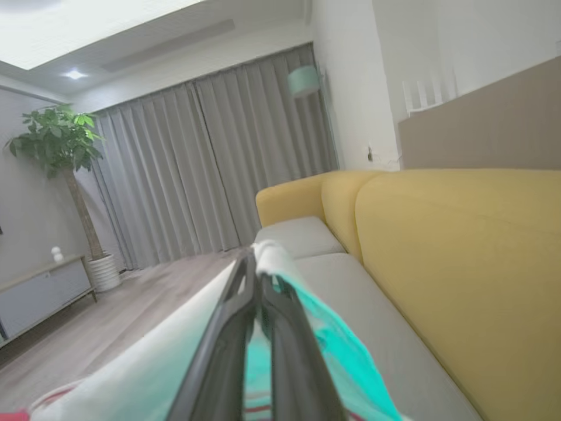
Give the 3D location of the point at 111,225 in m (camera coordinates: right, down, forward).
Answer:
(-2.180, 0.188, 3.549)

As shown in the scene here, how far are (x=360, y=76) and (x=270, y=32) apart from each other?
1882 mm

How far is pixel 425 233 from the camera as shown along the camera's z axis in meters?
0.678

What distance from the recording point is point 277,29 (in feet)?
10.810

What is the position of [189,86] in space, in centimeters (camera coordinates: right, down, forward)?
(-107.0, -144.0, 339.5)

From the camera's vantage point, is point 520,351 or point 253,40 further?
point 253,40

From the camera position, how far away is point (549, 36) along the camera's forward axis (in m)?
0.873

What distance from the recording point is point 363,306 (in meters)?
0.826

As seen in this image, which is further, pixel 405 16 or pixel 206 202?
pixel 206 202

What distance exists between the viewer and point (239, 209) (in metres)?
3.593

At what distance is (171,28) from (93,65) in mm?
990

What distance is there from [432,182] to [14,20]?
9.652 ft

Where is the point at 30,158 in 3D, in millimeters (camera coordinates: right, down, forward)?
(-2439, -521, 2615)

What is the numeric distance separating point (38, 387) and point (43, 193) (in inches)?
79.55

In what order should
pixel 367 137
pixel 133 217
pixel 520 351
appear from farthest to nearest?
pixel 133 217 → pixel 367 137 → pixel 520 351

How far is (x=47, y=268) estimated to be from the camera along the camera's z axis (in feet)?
6.994

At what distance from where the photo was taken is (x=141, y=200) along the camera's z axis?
355.6 cm

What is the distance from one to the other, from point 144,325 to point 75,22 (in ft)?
7.976

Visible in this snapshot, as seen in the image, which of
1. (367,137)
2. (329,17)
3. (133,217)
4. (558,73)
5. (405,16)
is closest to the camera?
(558,73)

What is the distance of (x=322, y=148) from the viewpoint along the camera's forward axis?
3492 millimetres

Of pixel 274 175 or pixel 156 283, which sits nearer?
pixel 156 283

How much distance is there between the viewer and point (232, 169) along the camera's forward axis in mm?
3525

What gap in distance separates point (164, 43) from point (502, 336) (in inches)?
140.53
